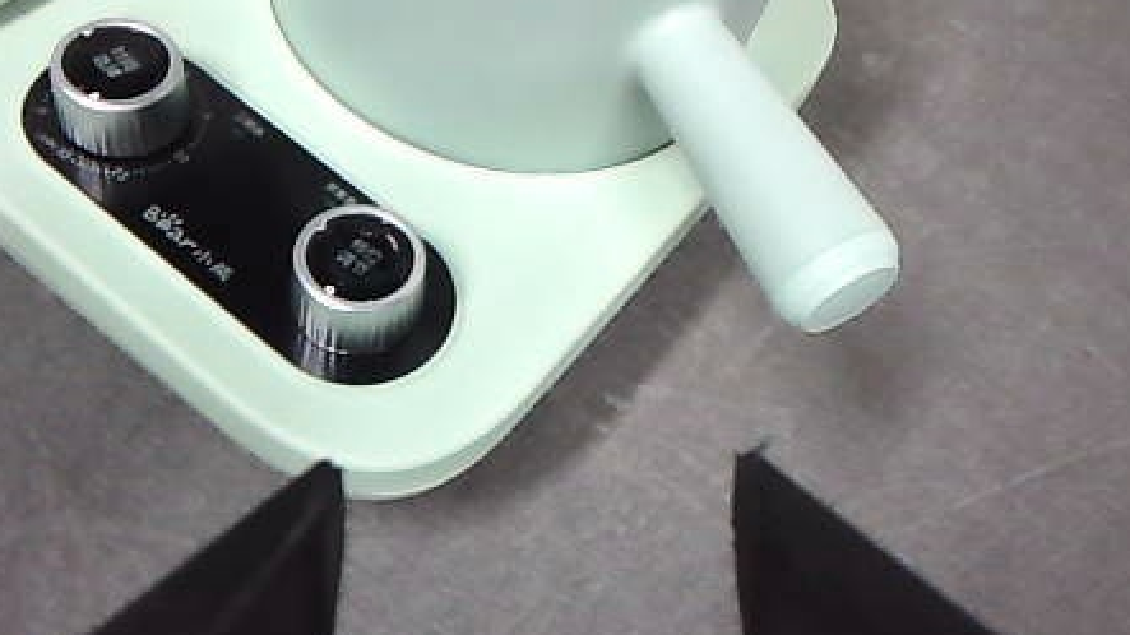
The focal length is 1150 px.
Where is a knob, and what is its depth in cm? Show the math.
Position in the image: (121, 95)
Edges: (108, 20), (130, 156)
Apparent size = √((130 - 108)² + (156 - 20)²) = 138 px
Real size ≈ 3.7 cm
Distance from the camera = focal length × real size / apparent size = 1150 × 3.7 / 138 = 30.8 cm
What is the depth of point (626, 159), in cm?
33.9
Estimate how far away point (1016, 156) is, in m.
0.453
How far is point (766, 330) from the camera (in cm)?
38.4
